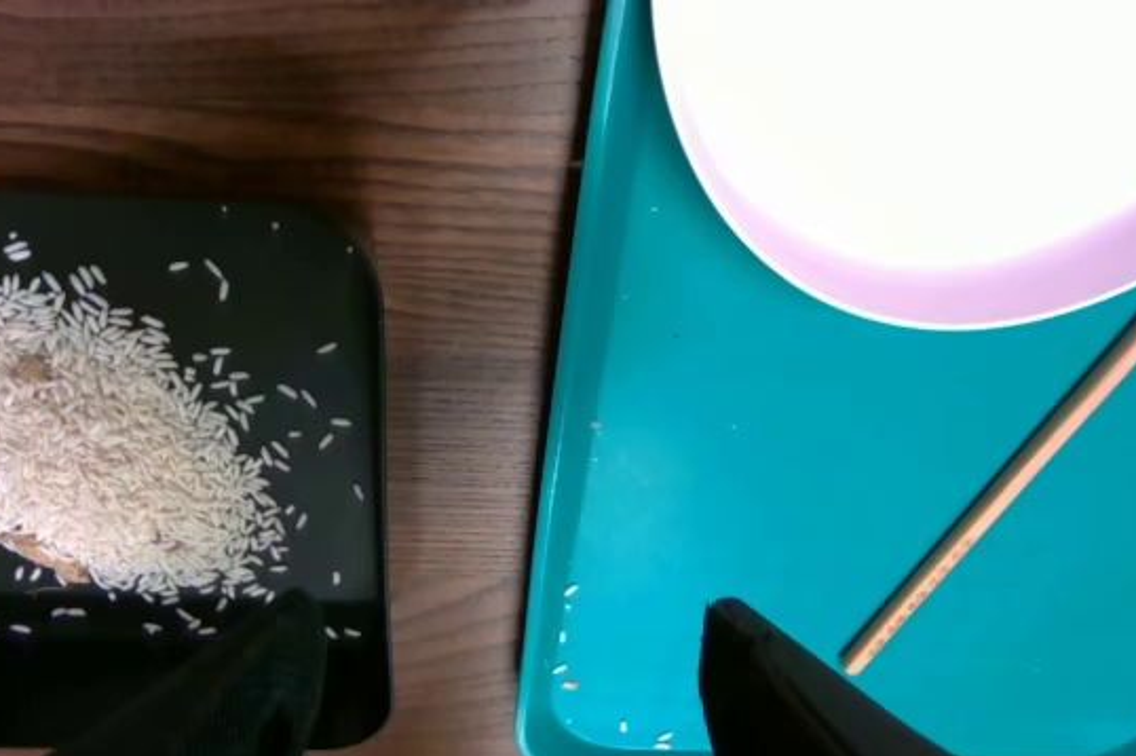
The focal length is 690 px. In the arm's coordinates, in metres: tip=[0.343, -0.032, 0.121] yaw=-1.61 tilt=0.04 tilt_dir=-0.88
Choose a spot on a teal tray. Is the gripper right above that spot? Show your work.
Teal tray: pixel (782, 433)
Spot straight below the gripper: (501, 319)
Error right in the image ~ 0.094 m
Error up in the image ~ -0.040 m
Image right, in the arm's axes = (cos(yaw), sin(yaw)) = (cos(-1.61), sin(-1.61)) = (-0.039, -0.999)
Image up, in the arm's axes = (-sin(yaw), cos(yaw)) = (0.999, -0.039)
Move = error right * image right + error up * image up = 0.094 * (-0.039, -0.999) + (-0.040) * (0.999, -0.039) = (-0.044, -0.092) m
New position = tip + move = (0.343, -0.032) + (-0.044, -0.092) = (0.299, -0.124) m
Length of the move = sqrt((-0.044)**2 + (-0.092)**2) = 0.102 m
Lined up (within 0.02 m)? 0.102 >= 0.02, so no
